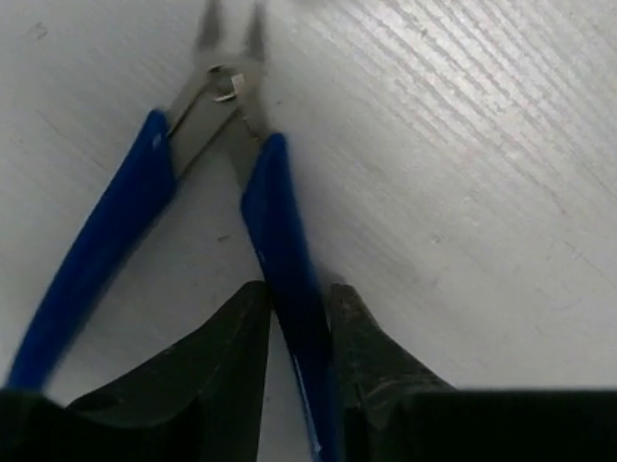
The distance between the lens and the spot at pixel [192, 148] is 14.0 cm.
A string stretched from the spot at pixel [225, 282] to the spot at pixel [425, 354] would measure 5.7 cm.
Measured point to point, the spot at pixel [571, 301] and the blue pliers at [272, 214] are 8.2 cm apart.
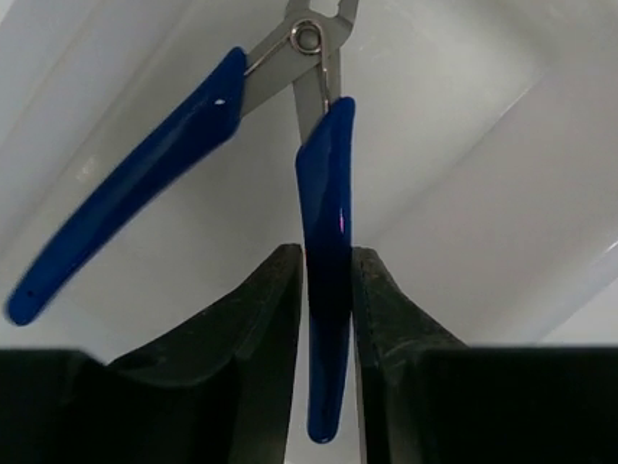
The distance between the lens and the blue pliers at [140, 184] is 15.0 cm.
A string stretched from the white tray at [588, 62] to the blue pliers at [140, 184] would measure 14.6 cm.
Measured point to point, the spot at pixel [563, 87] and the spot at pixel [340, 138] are 9.3 cm apart.
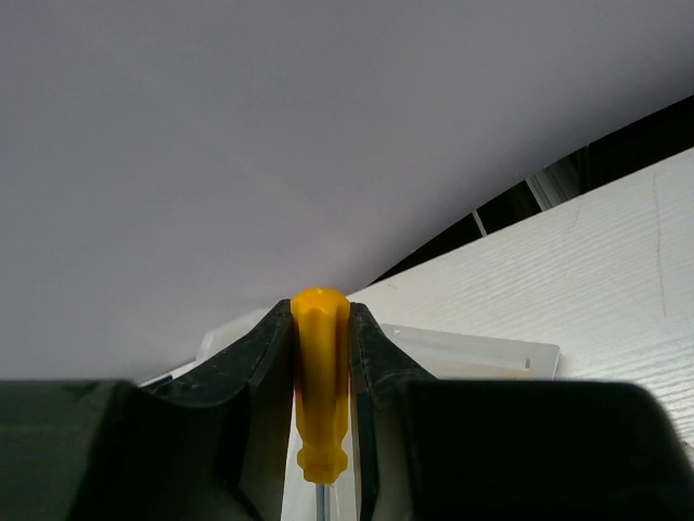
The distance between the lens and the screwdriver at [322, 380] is 12.3 cm.
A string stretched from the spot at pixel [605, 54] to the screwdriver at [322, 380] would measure 25.7 cm.
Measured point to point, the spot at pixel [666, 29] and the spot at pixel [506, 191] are 13.7 cm apart.
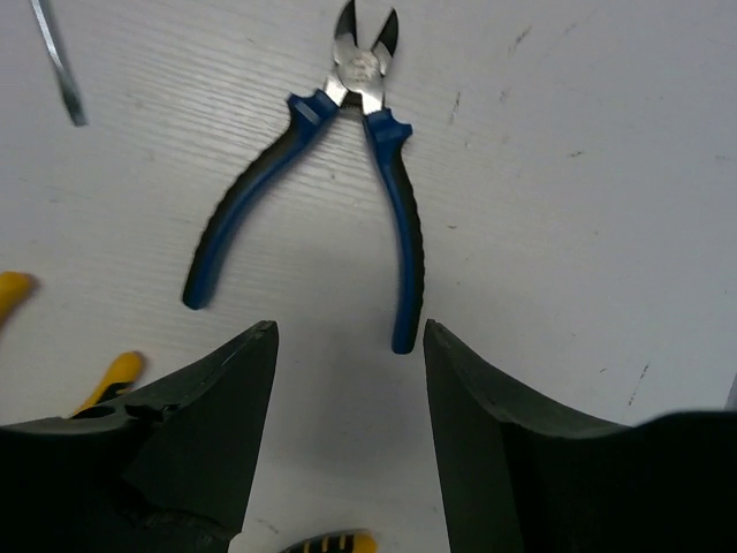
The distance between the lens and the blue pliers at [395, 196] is 19.7 cm.
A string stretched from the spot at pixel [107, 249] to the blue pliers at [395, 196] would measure 13.3 cm.
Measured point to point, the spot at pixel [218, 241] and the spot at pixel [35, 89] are 10.1 cm apart.
